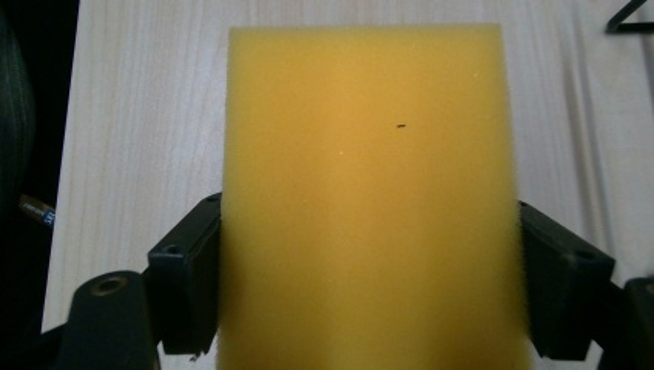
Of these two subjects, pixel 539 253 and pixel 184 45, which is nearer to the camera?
pixel 539 253

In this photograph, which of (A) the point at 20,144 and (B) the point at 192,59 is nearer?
(B) the point at 192,59

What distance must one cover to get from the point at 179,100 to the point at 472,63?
12.5 cm

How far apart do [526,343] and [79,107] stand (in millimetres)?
185

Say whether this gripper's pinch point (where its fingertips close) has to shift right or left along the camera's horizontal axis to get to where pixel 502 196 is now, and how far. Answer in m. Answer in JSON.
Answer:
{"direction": "right", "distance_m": 0.027}

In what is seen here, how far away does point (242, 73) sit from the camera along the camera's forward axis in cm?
7.8

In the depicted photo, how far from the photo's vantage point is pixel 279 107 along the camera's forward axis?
0.077 m

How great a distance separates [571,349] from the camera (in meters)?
0.061

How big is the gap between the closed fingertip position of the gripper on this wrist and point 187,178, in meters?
0.075

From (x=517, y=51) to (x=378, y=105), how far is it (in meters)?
0.114

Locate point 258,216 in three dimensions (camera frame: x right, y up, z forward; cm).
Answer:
(-1.6, -0.7, 7.7)

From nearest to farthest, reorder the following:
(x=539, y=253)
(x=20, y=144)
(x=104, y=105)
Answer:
(x=539, y=253), (x=104, y=105), (x=20, y=144)

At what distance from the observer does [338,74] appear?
75 mm

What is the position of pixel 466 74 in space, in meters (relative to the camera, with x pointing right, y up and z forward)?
(0.029, 0.023, 0.070)

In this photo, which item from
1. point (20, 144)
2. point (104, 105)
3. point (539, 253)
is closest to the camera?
point (539, 253)

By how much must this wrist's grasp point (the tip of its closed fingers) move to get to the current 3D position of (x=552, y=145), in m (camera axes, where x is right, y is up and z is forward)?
(0.086, 0.023, 0.027)

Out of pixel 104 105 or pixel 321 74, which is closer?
pixel 321 74

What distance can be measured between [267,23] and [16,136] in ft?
0.688

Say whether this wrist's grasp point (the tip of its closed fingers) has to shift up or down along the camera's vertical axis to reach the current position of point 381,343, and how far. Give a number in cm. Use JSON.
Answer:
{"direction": "down", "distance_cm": 2.8}

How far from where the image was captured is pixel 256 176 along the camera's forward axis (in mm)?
77

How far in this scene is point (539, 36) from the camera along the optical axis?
0.149 m

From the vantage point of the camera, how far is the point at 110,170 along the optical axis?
14.5 cm

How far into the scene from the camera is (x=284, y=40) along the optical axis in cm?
7.7

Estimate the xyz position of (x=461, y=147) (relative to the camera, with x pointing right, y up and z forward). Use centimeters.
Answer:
(2.8, 0.8, 6.8)

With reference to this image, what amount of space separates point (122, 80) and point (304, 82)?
0.389ft

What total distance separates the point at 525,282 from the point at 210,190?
117mm

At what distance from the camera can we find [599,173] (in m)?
0.137
